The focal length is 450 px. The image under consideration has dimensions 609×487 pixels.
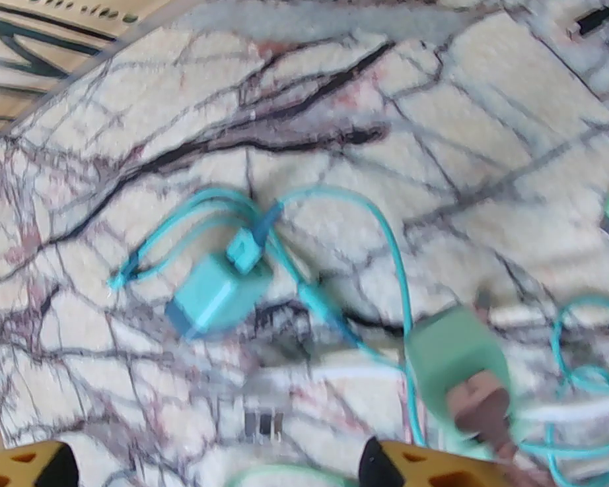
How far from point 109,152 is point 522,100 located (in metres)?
0.279

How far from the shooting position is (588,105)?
160 millimetres

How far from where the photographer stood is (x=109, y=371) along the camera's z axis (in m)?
0.309

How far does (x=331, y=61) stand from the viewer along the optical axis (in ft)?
0.722

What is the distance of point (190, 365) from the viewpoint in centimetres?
26.9

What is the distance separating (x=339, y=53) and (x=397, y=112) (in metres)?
0.046

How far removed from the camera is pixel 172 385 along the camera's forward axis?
0.278 m

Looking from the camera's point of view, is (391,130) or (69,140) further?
(69,140)

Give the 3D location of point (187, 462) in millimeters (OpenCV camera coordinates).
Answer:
(-75, 155, 274)

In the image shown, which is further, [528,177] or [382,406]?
[382,406]

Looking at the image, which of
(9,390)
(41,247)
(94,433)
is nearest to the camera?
(94,433)

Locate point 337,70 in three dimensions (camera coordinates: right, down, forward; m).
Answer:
(0.019, -0.089, 0.219)

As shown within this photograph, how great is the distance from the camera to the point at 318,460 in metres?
0.228

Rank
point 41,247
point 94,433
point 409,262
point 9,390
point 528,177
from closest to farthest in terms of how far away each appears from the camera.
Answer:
point 528,177
point 409,262
point 94,433
point 41,247
point 9,390

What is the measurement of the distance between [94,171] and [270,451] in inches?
9.53

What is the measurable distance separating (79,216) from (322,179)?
213 mm

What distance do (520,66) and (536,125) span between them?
28 millimetres

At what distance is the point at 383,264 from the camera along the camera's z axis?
21.1 cm

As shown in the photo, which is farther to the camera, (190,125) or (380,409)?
(190,125)

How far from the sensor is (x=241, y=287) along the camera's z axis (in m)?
0.212

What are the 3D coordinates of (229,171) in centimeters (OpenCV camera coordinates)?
(-4.3, -4.1, 25.2)

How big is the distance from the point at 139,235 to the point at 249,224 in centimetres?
9.2

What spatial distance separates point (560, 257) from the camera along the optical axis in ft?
0.560
